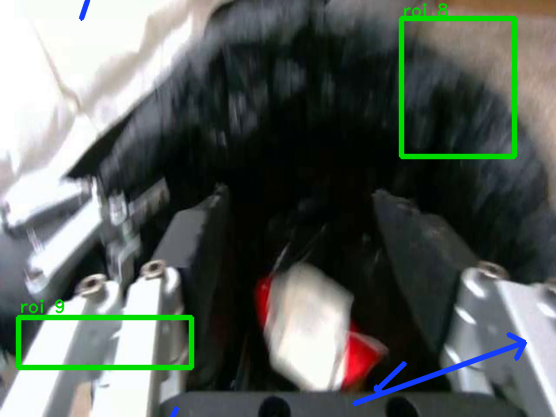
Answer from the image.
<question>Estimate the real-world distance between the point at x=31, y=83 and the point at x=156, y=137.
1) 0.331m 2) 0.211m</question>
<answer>1)</answer>
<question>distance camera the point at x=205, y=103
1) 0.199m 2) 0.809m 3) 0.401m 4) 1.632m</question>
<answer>1)</answer>
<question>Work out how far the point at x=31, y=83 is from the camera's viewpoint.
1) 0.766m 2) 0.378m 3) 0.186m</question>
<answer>2)</answer>
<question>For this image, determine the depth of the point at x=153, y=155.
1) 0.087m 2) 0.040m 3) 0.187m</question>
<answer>3)</answer>
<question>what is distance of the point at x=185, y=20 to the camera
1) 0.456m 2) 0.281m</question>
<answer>1)</answer>
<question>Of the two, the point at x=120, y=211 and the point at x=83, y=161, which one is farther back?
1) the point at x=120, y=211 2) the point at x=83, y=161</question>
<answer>2)</answer>
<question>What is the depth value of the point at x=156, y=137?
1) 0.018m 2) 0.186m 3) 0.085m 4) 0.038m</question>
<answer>2)</answer>
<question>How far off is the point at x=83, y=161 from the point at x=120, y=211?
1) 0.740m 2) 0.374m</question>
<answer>2)</answer>
